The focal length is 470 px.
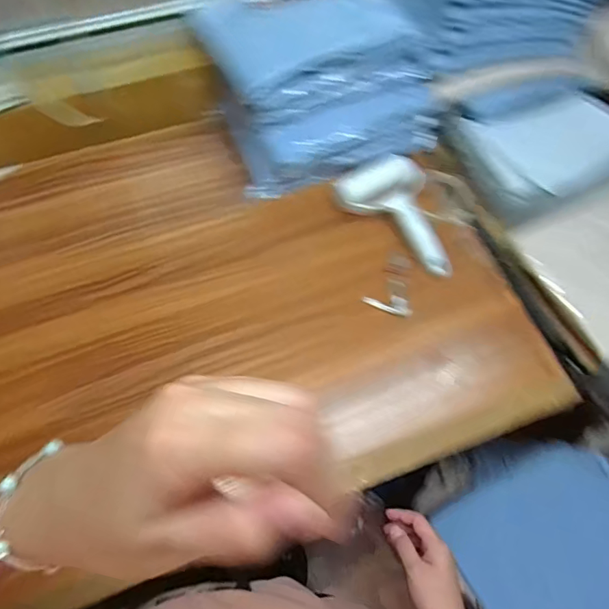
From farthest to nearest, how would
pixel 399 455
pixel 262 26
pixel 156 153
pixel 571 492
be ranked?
pixel 571 492 → pixel 156 153 → pixel 262 26 → pixel 399 455

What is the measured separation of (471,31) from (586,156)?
0.829 ft

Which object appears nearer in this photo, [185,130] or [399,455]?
[399,455]

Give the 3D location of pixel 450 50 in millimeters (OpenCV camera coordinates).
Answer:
(207, -358, 720)

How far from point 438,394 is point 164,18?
65.5 cm

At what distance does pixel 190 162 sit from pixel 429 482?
0.821 m

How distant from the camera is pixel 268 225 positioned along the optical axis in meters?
0.704

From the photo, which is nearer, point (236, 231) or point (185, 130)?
point (236, 231)

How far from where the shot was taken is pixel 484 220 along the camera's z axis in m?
0.714

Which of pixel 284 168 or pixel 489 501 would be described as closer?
pixel 284 168

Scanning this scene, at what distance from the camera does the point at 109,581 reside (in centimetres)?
52.4

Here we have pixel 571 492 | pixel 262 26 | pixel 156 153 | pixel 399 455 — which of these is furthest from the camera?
pixel 571 492

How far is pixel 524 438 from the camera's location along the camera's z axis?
1.027 meters

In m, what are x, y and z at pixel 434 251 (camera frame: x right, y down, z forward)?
(0.179, -0.070, 0.673)

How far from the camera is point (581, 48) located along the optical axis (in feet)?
2.579

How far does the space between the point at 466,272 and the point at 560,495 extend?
60.3 cm

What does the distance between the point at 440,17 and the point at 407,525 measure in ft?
2.224

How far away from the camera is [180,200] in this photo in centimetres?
72.3

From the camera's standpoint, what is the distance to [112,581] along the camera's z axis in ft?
1.734

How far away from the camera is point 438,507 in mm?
1017

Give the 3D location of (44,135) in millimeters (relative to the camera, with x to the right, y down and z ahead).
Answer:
(-393, -253, 724)

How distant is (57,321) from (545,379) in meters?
0.649

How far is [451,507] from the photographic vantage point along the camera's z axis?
101.4 centimetres
